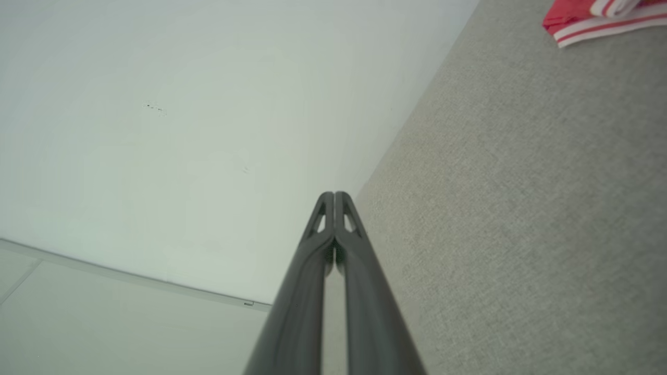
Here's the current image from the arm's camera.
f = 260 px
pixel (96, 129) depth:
26.5 inches
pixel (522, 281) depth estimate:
6.1 inches
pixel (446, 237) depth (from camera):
8.8 inches
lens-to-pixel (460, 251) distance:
8.1 inches
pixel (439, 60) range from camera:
21.8 inches
